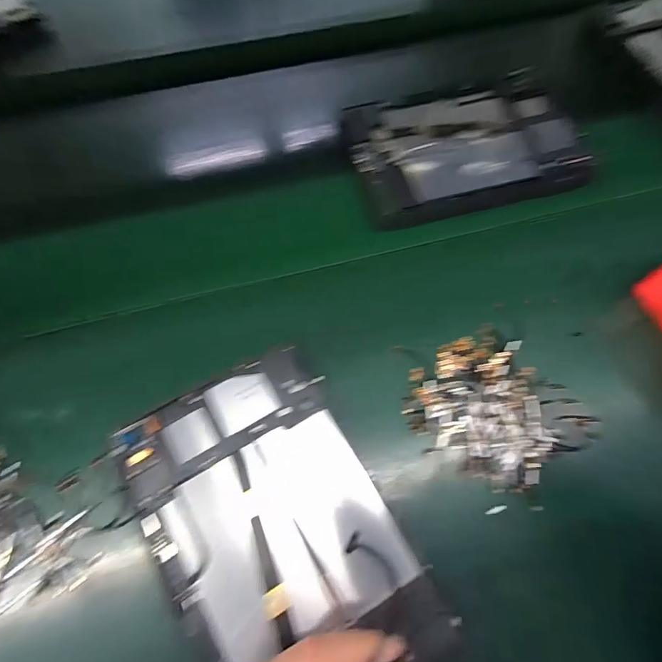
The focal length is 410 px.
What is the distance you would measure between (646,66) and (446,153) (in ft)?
0.880

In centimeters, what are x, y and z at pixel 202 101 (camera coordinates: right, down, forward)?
(-31.8, -56.9, 104.4)

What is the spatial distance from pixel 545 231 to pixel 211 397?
0.511 m

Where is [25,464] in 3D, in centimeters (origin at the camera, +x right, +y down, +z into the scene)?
(-24.4, 10.8, 33.0)

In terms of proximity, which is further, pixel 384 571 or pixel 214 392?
pixel 214 392

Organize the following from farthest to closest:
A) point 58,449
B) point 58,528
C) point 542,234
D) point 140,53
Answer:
point 140,53
point 542,234
point 58,449
point 58,528

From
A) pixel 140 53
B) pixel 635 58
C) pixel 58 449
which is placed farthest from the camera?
pixel 140 53

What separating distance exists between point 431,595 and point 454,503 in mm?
72

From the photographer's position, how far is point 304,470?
0.970 ft

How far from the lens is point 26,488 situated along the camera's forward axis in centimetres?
32.0

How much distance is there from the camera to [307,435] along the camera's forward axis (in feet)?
0.998

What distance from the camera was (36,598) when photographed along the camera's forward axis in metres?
0.288

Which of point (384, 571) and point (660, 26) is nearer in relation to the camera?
point (384, 571)

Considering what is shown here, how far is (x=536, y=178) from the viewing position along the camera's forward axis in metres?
0.414

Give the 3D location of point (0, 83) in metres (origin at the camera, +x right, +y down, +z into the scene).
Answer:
(-0.552, -0.412, 0.715)

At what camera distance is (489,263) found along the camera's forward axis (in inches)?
24.43

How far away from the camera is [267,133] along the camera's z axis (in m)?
1.169

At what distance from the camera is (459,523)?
0.312 meters

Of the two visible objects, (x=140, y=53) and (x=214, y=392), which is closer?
(x=214, y=392)

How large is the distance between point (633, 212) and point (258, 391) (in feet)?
1.745

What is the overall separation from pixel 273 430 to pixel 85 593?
6.98 inches

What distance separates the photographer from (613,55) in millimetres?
484

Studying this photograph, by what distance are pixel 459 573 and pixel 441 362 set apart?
168 millimetres
